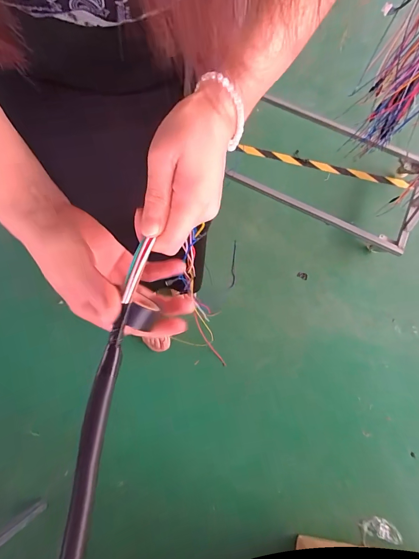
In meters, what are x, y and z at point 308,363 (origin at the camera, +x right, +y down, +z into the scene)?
(0.365, 0.312, 1.094)

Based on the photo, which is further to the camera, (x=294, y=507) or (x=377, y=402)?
(x=377, y=402)

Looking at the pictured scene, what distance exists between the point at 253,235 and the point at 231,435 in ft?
2.471

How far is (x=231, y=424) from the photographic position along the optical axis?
1.065 meters

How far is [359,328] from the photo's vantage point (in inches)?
43.58

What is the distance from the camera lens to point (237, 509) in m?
0.951

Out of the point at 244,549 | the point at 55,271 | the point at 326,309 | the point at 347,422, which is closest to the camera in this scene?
the point at 55,271

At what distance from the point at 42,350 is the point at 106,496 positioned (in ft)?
3.578

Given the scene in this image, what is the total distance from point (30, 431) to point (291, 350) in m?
0.973

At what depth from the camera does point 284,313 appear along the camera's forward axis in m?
1.146

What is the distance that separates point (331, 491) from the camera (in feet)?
3.079

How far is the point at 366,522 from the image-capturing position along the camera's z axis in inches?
35.43

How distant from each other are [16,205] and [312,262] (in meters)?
1.095

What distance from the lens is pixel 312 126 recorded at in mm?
1379

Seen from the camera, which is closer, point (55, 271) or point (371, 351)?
point (55, 271)

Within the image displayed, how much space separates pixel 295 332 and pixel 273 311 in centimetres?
11.2

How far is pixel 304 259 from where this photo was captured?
46.23 inches

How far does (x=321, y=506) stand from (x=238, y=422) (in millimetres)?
343

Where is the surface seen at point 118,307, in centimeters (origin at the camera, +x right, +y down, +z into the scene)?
(-6.4, 2.0, 20.7)

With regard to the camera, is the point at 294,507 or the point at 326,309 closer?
the point at 294,507

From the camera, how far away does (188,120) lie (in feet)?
0.705

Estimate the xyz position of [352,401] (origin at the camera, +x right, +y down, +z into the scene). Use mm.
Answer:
(502, 428, 1036)

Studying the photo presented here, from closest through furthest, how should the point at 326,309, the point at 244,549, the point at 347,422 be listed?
the point at 244,549, the point at 347,422, the point at 326,309
